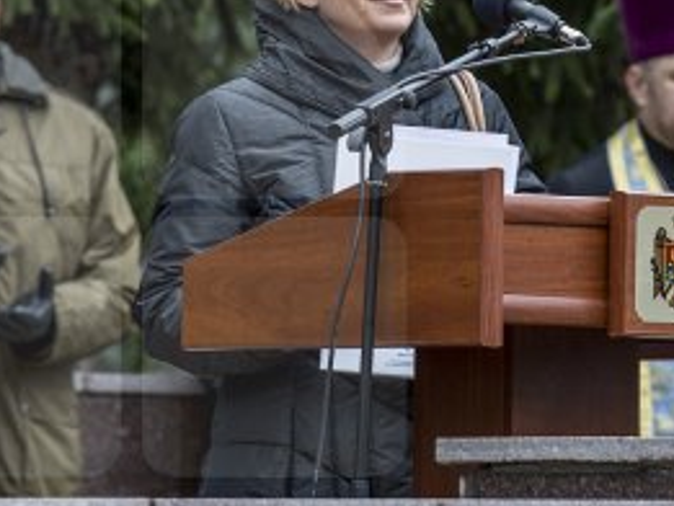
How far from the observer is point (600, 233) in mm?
12375

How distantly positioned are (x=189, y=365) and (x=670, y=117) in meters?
7.20

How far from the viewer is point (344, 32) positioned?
540 inches

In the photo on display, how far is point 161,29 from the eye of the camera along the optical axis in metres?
20.3

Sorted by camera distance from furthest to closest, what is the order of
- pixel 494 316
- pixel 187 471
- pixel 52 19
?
pixel 52 19 > pixel 187 471 > pixel 494 316

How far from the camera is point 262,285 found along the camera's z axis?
12642 millimetres

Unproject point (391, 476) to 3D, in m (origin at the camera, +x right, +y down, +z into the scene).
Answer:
(0.09, 0.39, 13.25)

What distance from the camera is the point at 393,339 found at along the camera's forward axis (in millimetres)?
12360

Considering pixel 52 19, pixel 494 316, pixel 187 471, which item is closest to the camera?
pixel 494 316

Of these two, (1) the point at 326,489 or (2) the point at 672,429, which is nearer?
(1) the point at 326,489

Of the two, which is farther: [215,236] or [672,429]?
[672,429]

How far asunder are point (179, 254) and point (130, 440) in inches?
222

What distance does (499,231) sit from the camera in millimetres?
11949

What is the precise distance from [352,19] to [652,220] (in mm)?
1459

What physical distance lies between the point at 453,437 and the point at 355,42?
110 centimetres

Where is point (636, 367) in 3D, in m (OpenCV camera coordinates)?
(0.52, 0.20, 13.22)

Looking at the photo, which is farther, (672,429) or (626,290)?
(672,429)

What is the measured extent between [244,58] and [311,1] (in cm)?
521

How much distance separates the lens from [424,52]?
13742 millimetres

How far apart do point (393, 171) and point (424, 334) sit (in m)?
0.41

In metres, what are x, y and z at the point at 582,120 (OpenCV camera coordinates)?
(0.81, -0.44, 25.14)

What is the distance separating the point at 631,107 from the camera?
2506 centimetres

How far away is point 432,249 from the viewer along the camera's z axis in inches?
479
